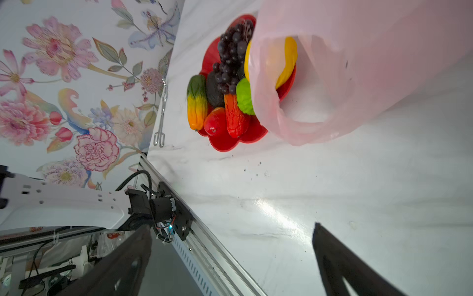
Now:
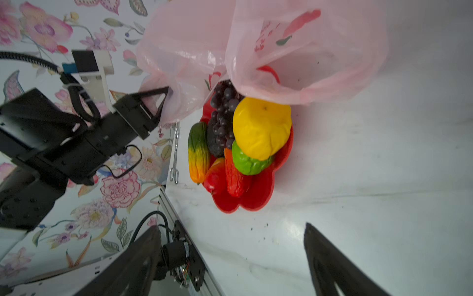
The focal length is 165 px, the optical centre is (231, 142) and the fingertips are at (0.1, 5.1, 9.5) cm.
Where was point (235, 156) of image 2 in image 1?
[240, 94]
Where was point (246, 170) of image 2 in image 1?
[248, 108]
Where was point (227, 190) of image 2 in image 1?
[227, 130]
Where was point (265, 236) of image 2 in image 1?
[257, 173]
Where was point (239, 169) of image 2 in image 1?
[242, 109]
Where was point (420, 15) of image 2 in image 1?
out of view
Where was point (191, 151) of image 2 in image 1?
[190, 98]
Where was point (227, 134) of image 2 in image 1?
[230, 81]
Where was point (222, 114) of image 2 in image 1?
[225, 63]
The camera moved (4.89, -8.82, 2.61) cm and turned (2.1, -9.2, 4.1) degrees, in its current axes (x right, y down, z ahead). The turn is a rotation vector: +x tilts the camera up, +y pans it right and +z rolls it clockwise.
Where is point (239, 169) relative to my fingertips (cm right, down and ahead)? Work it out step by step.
Match in image 1: (242, 109)
Lens distortion: small
Corrected for the turn = (242, 109) rotated by (-2.1, 9.2, -4.1) degrees = (267, 113)
Shift in y = 113 - 169 = -56 px
Pixels from centre = 113 - 142 = -29 px
Depth = (focal length * move down - pixels from centre * move ahead) / shift = (165 * (-8.82) - (-29) * 2.61) / (-56) = (-1455.3 - (-75.69)) / (-56) = -1379.61 / (-56) = 24.6 cm
Right of the camera: about 1.3 cm
Down from the camera: about 3.8 cm
Offset = (right, down, depth) - fingertips = (1.3, 3.8, 24.6) - (0.1, 5.1, 9.5) = (1.2, -1.3, 15.1) cm
Between the fingers? no
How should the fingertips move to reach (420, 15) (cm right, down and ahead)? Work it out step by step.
Match in image 1: out of view, so can't triangulate
Depth by eye: about 16.0 cm
Right of the camera: about 18.4 cm
Down from the camera: about -11.4 cm
Offset = (right, down, depth) - fingertips = (18.4, -11.4, 16.0) - (0.1, 5.1, 9.5) = (18.3, -16.5, 6.5) cm
Between the fingers? no
